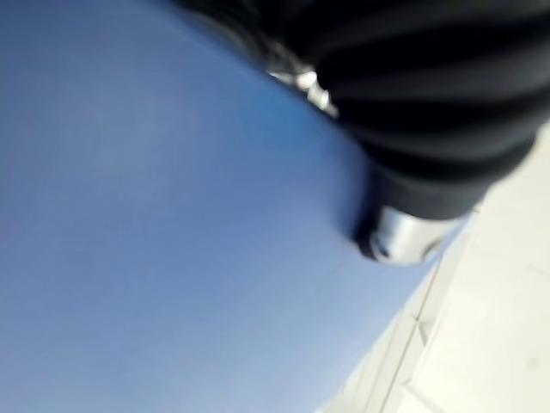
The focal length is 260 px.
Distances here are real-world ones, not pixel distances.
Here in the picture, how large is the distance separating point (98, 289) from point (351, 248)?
6.5 centimetres

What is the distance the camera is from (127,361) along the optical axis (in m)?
0.066

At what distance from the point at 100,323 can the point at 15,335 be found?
13 millimetres

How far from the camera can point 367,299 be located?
98 millimetres

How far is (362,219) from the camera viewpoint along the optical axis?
0.078 meters

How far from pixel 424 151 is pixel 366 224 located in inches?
1.51

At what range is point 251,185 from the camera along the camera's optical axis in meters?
0.055

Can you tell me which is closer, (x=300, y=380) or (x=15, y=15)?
(x=15, y=15)

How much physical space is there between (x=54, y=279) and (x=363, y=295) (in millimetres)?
88

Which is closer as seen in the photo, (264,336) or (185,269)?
(185,269)

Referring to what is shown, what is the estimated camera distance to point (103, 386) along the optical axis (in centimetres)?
6.4

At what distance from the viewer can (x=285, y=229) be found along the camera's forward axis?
0.065 meters

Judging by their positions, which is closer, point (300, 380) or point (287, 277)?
point (287, 277)

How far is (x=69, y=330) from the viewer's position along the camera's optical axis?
0.170 feet

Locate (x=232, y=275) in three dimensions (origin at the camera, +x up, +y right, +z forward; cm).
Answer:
(-1.6, -1.2, 6.4)

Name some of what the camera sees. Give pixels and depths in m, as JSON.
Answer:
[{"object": "blue folder", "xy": [155, 216], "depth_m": 0.050}]

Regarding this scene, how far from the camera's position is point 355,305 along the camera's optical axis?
0.096 m

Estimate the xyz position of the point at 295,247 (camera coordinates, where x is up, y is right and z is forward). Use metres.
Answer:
(-0.009, 0.004, 0.070)
